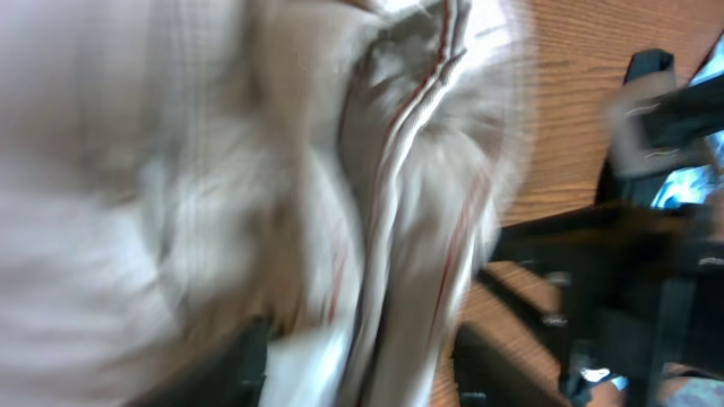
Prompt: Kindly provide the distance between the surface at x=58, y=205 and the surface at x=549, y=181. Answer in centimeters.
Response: approx 38.0cm

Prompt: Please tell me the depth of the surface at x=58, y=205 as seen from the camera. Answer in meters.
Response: The camera is 0.181m from the surface at x=58, y=205.

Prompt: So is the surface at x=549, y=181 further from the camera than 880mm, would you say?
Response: No.

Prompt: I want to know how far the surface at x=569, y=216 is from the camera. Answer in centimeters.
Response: About 20.9cm from the camera.

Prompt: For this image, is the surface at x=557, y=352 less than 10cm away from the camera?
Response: No.

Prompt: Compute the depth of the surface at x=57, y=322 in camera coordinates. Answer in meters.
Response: Approximately 0.193m.

